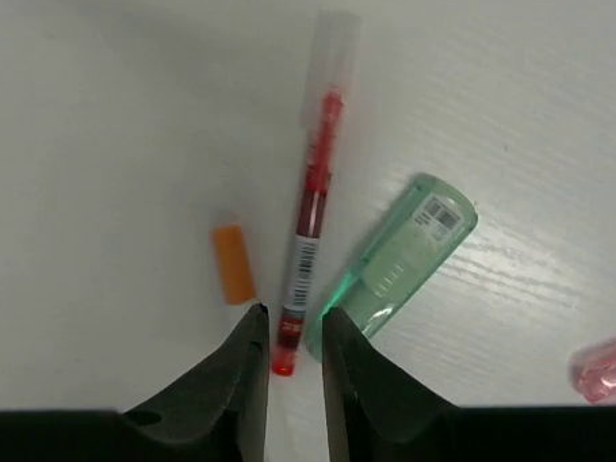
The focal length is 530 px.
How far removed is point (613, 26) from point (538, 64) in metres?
0.030

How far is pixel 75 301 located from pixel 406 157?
0.148 metres

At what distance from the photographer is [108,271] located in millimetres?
219

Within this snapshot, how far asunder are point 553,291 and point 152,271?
16.1 centimetres

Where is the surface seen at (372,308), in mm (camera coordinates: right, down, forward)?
(26, 31, 211)

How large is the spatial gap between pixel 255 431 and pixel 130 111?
0.528 feet

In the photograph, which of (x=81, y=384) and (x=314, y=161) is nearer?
(x=314, y=161)

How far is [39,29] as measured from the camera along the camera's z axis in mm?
207

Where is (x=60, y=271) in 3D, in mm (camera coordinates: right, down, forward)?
(-103, 17, 220)

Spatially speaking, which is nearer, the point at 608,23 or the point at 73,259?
the point at 608,23

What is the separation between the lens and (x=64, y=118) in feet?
0.692

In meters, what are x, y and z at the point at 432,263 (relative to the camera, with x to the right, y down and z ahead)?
(0.047, 0.012, 0.202)

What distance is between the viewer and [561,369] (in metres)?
0.215

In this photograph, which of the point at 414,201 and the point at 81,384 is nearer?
the point at 414,201

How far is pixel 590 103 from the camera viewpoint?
201 mm

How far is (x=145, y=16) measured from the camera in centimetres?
20.4

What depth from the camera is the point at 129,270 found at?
21.8cm

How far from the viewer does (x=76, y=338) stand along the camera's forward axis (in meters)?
0.223

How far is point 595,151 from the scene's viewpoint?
0.203 m

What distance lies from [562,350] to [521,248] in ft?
0.149

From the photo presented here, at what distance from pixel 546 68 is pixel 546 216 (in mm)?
56
